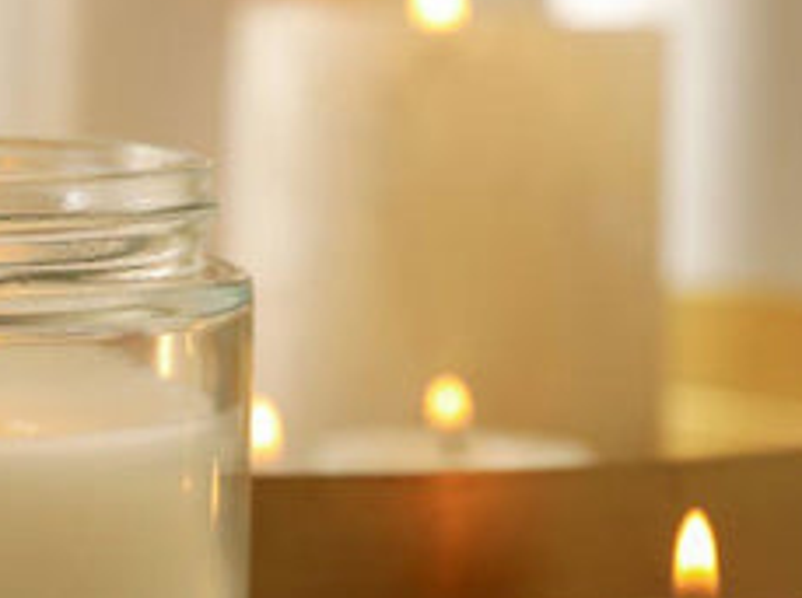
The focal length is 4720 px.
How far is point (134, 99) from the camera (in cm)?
76.7
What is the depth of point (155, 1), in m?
0.765
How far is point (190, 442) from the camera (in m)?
0.553
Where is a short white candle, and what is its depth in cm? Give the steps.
Location: (446, 215)
Endpoints: (250, 5), (653, 449)
Apparent span = √((653 − 250)² + (449 − 5)²) = 600 px
Actual span ≈ 8.7 cm
Depth = focal length × actual span / apparent span = 4720 × 8.7 / 600 = 68.4 cm
